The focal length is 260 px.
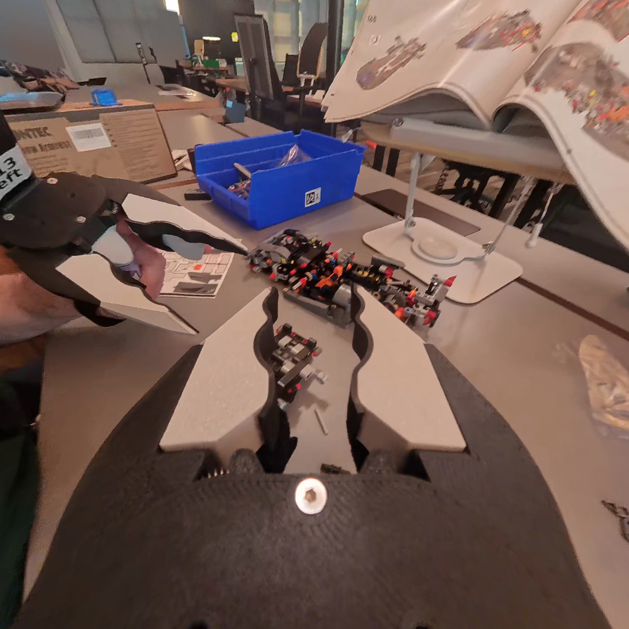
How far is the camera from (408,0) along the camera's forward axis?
1.154 ft

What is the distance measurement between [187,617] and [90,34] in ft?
23.37

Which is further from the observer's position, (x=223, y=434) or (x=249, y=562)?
(x=223, y=434)

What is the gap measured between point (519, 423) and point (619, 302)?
291mm

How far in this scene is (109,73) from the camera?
4.54 m

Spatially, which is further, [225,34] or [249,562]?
[225,34]

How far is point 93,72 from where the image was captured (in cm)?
450.0

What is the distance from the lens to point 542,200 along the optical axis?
1.60 meters

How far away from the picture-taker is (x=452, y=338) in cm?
31.7

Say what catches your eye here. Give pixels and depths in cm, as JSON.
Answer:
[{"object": "open manual", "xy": [510, 68], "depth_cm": 27.1}, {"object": "blue bin", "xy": [282, 190], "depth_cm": 47.2}]

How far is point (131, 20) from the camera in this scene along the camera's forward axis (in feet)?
14.01

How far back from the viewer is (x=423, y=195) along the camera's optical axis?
0.64 m

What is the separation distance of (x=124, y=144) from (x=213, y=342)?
28.08 inches

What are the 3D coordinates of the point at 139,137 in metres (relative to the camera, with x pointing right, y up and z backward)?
(-0.385, 0.390, -0.582)

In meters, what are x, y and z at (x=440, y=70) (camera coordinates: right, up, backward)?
(0.135, 0.260, -0.282)

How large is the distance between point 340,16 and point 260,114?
2038mm

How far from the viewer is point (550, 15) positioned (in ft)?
0.87
